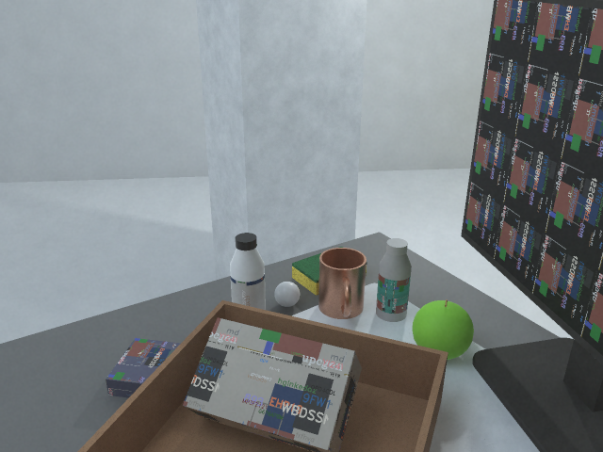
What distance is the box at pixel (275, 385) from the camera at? The distance between the camera and the box at pixel (275, 385) comes out to 60.0 cm.
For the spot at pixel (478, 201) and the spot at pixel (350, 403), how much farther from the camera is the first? Compared with the spot at pixel (350, 403), the spot at pixel (478, 201) is farther from the lens by 23.2 cm.
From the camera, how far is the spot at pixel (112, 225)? The distance between the lens and the spot at pixel (112, 225) is 262.3 cm.
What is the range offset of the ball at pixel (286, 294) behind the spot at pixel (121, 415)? Seen from the camera, the ball at pixel (286, 294) lies further off than the spot at pixel (121, 415) by about 29.2 cm.
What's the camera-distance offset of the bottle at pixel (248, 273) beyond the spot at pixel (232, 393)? Relative to the spot at pixel (232, 393), the bottle at pixel (248, 273) is further back by 17.1 cm.
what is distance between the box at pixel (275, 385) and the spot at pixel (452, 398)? Taking depth into account, the box at pixel (275, 385) and the spot at pixel (452, 398) are 23.9 cm apart.
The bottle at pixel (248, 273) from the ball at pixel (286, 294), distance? As the crow flies, the bottle at pixel (248, 273) to the ball at pixel (286, 294) is 10.4 cm.
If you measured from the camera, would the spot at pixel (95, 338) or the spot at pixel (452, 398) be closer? Depth-wise, of the spot at pixel (95, 338) and the spot at pixel (452, 398), the nearer is the spot at pixel (452, 398).
